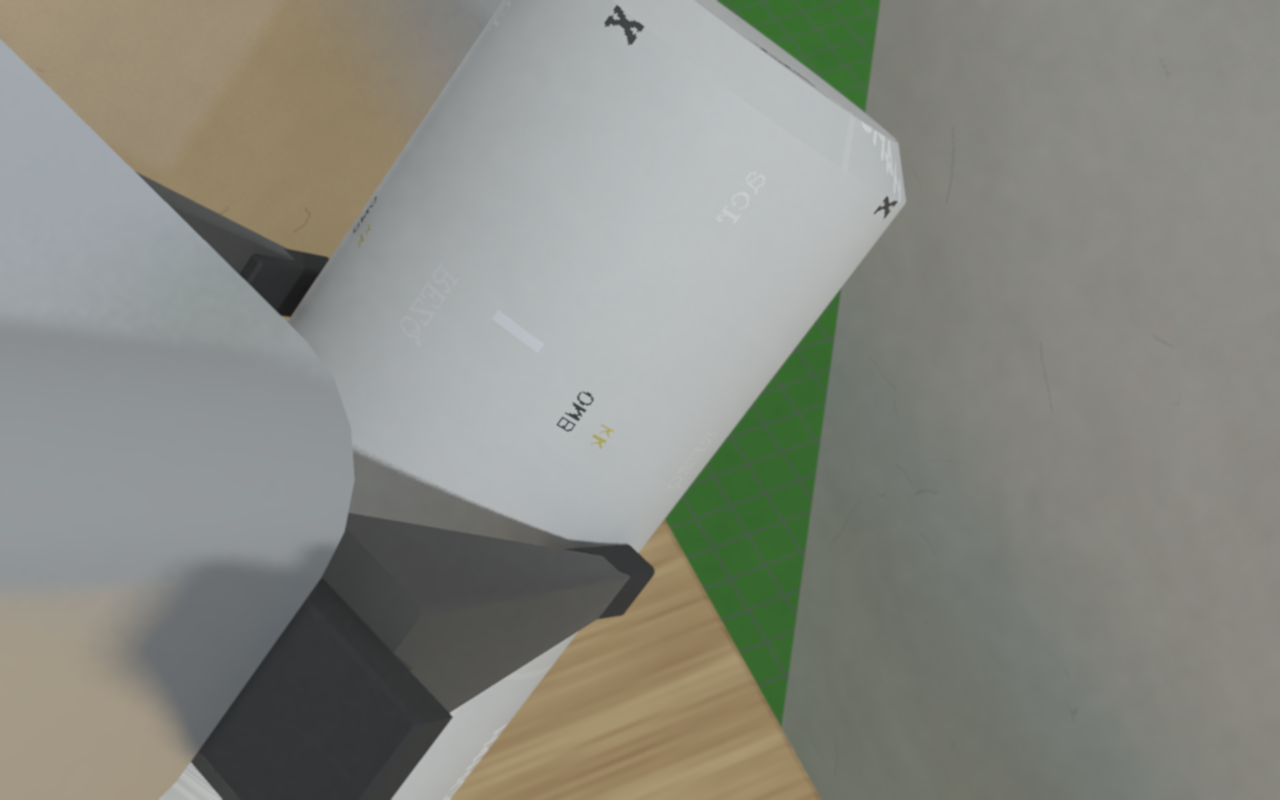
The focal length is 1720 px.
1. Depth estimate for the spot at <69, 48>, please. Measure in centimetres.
About 40.0 cm from the camera.
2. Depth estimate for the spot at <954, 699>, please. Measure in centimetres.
About 66.2 cm from the camera.
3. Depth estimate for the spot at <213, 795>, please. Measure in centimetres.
About 24.8 cm from the camera.
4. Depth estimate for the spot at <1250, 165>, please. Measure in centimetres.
About 39.1 cm from the camera.
